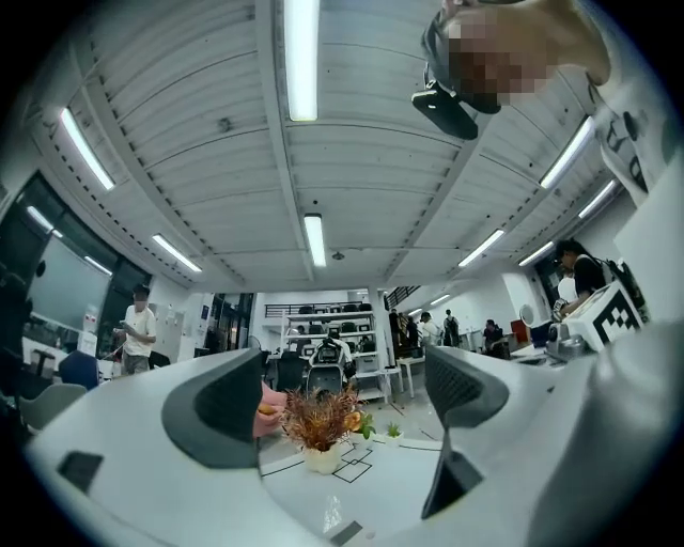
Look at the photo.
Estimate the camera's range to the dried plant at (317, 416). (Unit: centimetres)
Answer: 33.2
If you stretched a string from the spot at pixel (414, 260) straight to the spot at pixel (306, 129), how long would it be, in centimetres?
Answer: 316.0
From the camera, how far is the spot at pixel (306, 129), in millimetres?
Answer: 1186
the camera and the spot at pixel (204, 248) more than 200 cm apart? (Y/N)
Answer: Y.
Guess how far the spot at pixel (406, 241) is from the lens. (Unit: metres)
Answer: 2.902
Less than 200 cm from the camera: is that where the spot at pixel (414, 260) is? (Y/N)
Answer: N.
